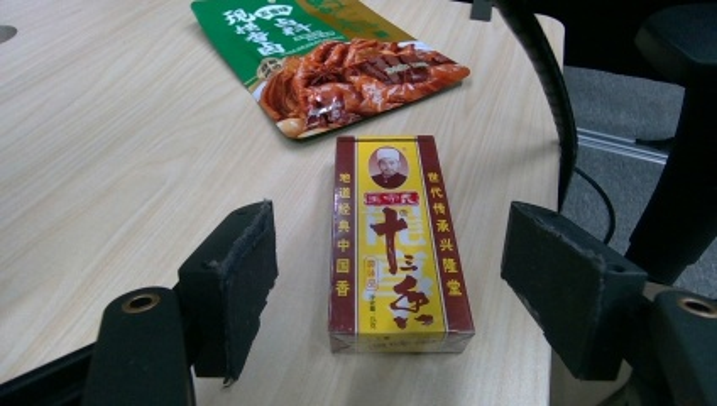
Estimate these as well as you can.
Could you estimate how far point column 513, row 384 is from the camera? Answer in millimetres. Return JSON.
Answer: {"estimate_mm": 153}
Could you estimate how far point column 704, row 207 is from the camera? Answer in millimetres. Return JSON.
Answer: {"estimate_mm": 336}
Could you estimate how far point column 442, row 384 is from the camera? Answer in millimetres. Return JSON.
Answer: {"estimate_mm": 154}
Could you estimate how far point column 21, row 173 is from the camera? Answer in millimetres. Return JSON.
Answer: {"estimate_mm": 232}
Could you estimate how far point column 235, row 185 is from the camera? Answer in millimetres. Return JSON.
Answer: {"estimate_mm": 226}
